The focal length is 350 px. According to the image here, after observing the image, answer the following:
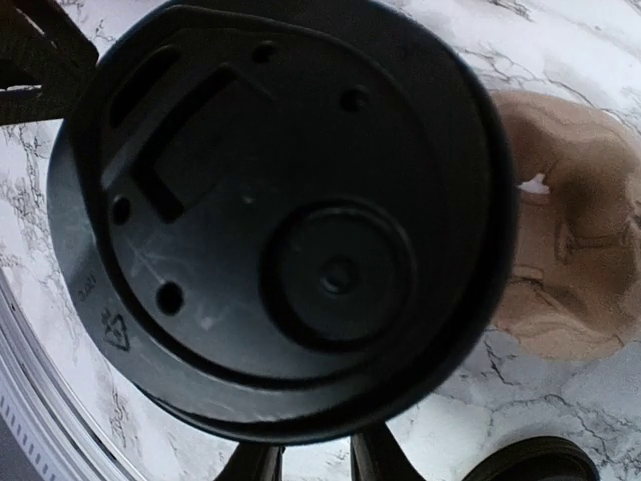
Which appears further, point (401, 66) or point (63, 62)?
point (63, 62)

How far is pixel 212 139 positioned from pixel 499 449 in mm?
186

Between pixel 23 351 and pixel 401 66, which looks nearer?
pixel 401 66

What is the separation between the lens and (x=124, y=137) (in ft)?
0.161

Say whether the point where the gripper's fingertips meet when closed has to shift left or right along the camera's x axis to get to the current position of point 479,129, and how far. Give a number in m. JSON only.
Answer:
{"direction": "right", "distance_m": 0.020}

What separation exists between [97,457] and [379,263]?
262 mm

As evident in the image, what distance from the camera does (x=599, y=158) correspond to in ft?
0.366

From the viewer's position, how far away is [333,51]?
0.044 metres

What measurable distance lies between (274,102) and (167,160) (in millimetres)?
18

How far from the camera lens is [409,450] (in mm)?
144

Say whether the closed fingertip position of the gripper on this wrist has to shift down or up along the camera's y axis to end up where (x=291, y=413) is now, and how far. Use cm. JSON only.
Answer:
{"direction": "up", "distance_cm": 2.9}

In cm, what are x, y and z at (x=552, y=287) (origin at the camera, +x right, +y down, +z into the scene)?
(11.5, 2.4, 13.7)

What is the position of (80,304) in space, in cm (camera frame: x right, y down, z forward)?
(-3.8, 1.1, 4.7)

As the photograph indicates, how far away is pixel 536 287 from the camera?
0.136m

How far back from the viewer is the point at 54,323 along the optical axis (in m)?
0.196

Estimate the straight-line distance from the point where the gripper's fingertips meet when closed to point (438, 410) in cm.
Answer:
8.4

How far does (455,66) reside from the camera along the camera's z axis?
41 mm

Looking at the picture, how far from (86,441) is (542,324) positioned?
282 mm

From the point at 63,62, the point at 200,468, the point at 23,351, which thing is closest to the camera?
the point at 63,62

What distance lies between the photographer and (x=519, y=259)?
5.64 inches

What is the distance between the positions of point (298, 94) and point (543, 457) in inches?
7.17

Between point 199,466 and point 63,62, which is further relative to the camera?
point 199,466

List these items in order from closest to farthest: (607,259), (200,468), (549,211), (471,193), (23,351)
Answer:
1. (471,193)
2. (607,259)
3. (549,211)
4. (200,468)
5. (23,351)

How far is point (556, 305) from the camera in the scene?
0.113 m

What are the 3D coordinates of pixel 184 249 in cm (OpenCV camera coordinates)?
(-1.7, 0.2, 4.5)

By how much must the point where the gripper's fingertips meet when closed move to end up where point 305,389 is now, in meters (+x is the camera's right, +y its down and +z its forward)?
(-0.002, -0.033, -0.054)

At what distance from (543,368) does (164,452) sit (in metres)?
0.216
